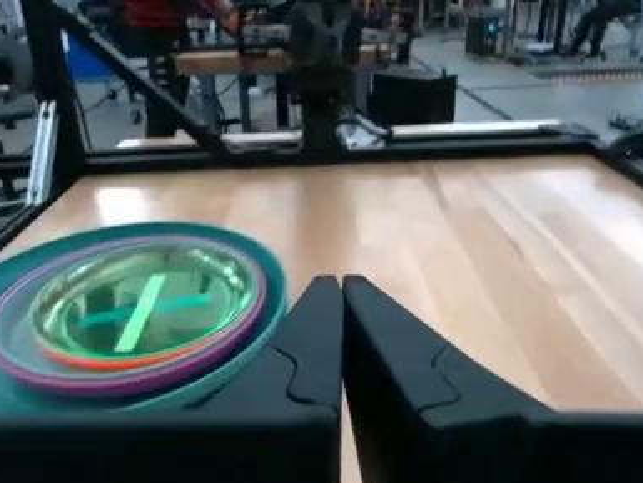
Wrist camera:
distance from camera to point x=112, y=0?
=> ~2042 millimetres.
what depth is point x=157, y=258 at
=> ~432 millimetres.
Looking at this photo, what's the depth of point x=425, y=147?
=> ~751 millimetres.
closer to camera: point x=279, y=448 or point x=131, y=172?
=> Point x=279, y=448.
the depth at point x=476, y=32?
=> ~4938 millimetres.
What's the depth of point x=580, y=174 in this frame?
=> ~674 millimetres.
